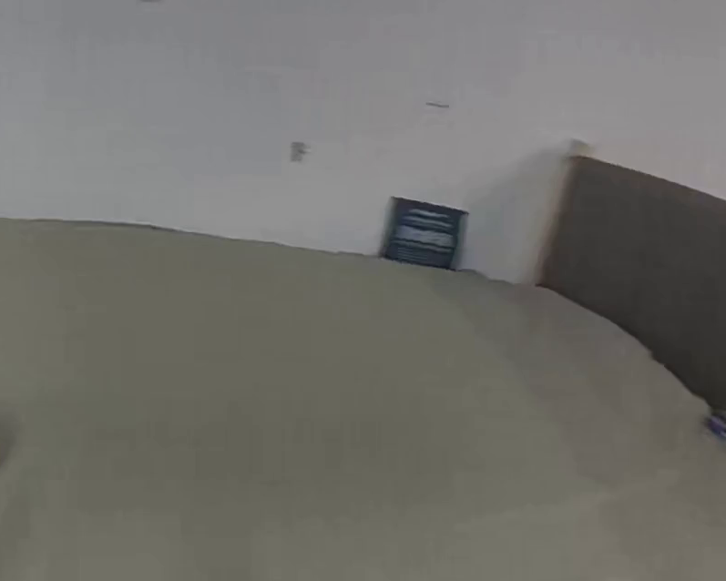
> what is distance of the spot at (x=560, y=398) to the camera
Use centimetres. Just the number.
59
> Does the camera see the spot at (x=278, y=117) at a greater distance than the spot at (x=523, y=372)? Return a boolean.
True
> Camera distance of the spot at (x=22, y=91)? Use centimetres. Just the number.
85
